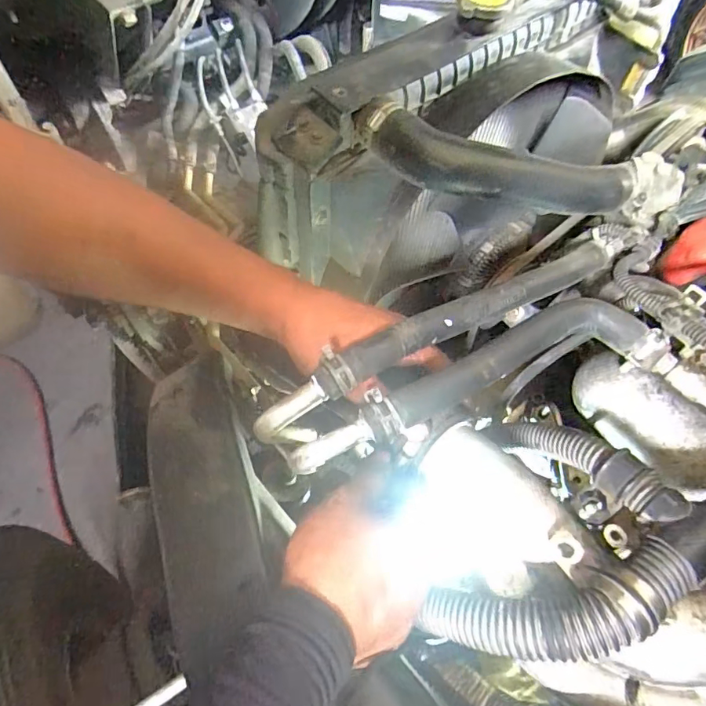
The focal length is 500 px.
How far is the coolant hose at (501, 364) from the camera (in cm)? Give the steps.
Opposite edges: (388, 399), (633, 314)
Physical span: about 17.9 cm
Apparent span = sqrt((633 - 388)^2 + (399 - 314)^2) = 259 px
Distance = focal length * physical span / apparent span = 500 * 17.9 / 259 = 34.6 cm
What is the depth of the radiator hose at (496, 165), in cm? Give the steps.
Opposite edges: (370, 137), (625, 200)
Physical span: about 24.3 cm
Apparent span = sqrt((625 - 370)^2 + (200 - 137)^2) = 263 px
Distance = focal length * physical span / apparent span = 500 * 24.3 / 263 = 46.2 cm
